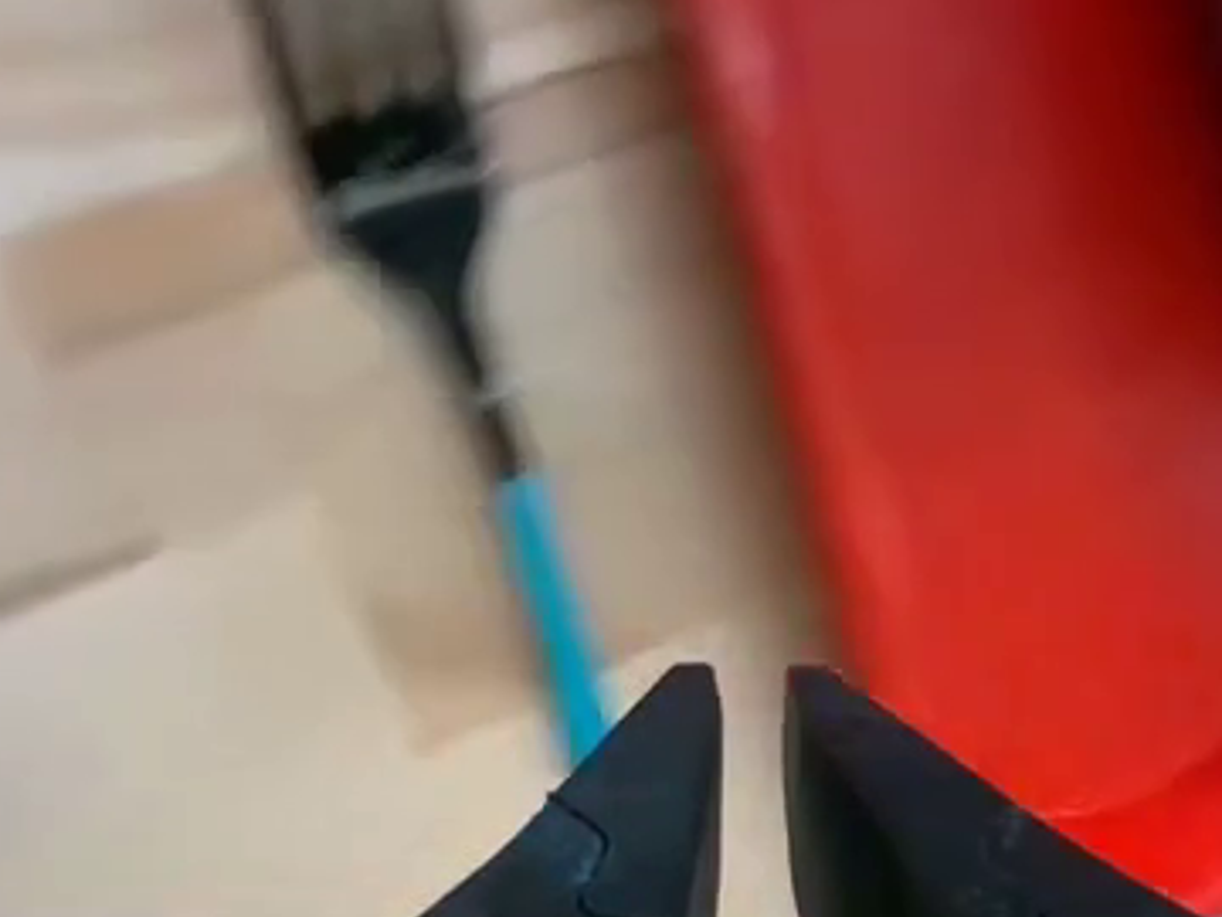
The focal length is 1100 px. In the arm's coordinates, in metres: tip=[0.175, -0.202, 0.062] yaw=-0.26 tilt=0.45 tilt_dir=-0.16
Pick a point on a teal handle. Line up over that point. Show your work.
Teal handle: at (527, 504)
Spot straight below the gripper: (526, 526)
Offset right in the picture: about 0.000 m
Offset up in the picture: about 0.004 m
Picture right, in the arm's axes = (cos(yaw), sin(yaw)) = (cos(-0.26), sin(-0.26)) = (0.966, -0.257)
Picture up, in the arm's axes = (-sin(yaw), cos(yaw)) = (0.257, 0.966)
Move = offset right * picture right + offset up * picture up = 0.000 * (0.966, -0.257) + 0.004 * (0.257, 0.966) = (0.001, 0.004) m
New position = tip + move = (0.175, -0.202) + (0.001, 0.004) = (0.176, -0.198) m
Distance to move = sqrt(0.001^2 + 0.004^2) = 0.004 m
Lined up before moving (within 0.02 m)? 0.004 < 0.02, so yes
